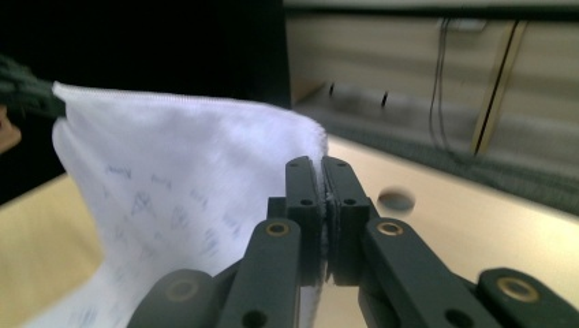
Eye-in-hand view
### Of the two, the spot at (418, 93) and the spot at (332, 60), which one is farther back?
the spot at (332, 60)

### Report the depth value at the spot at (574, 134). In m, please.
1.44 metres

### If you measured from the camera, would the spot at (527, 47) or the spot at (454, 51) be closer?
the spot at (527, 47)

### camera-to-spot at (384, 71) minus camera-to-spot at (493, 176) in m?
0.21 metres

